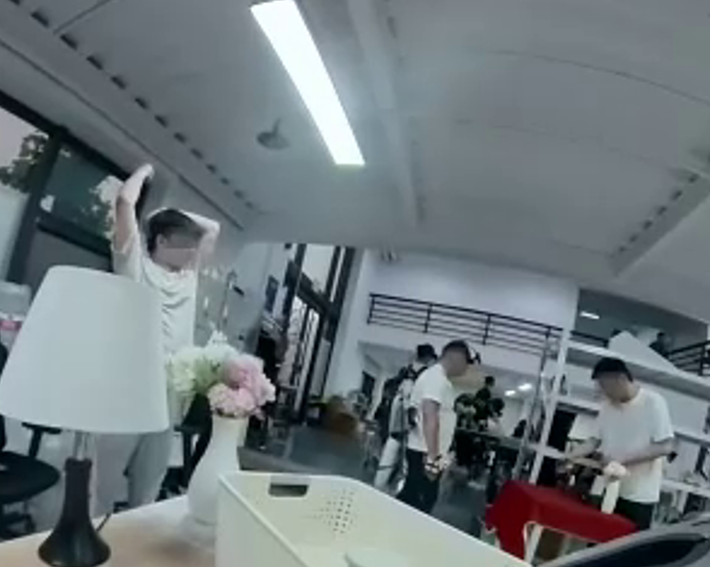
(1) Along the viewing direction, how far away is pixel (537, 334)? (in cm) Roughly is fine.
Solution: 477 cm
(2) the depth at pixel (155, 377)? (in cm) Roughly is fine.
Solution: 39 cm
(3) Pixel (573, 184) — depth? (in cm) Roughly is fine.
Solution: 259 cm
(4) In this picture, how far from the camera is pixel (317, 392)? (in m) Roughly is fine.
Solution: 5.05 m
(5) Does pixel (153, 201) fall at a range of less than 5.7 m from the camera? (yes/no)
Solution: yes
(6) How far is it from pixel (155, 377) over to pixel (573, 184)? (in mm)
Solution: 2966 mm
